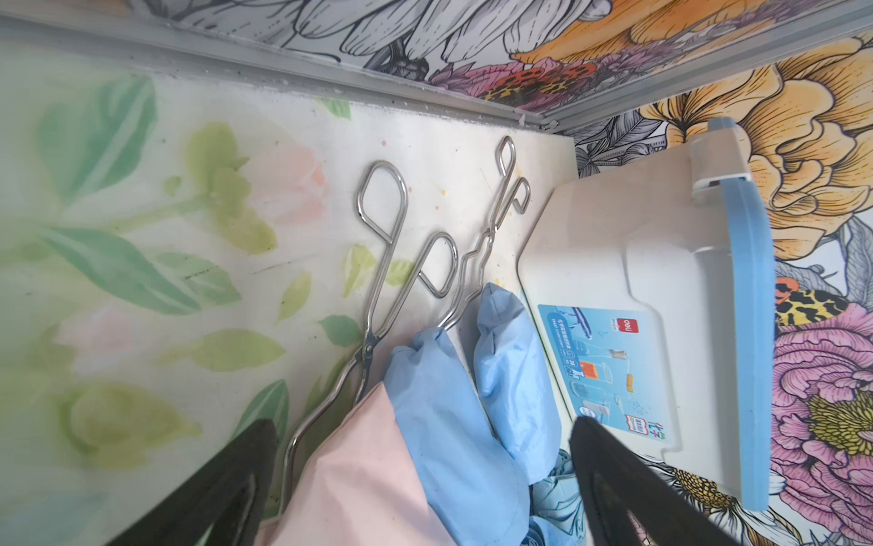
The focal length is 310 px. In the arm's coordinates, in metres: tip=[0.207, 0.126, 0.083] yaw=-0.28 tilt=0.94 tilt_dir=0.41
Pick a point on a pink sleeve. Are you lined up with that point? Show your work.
Pink sleeve: pixel (348, 472)
Spot straight below the gripper: (306, 381)
Error right in the picture ≈ 0.001 m
Error up in the picture ≈ -0.026 m
Picture right, in the arm's axes = (cos(yaw), sin(yaw)) = (cos(-0.28), sin(-0.28)) = (0.961, -0.276)
Picture up, in the arm's axes = (-sin(yaw), cos(yaw)) = (0.276, 0.961)
Move = error right × picture right + error up × picture up = 0.001 × (0.961, -0.276) + (-0.026) × (0.276, 0.961) = (-0.006, -0.025) m
Target = tip + move = (0.207, 0.126) + (-0.006, -0.025) = (0.201, 0.101) m
Length of the move = √((-0.006)² + (-0.025)²) = 0.026 m
Lined up (within 0.02 m)? 0.026 ≥ 0.02, so no
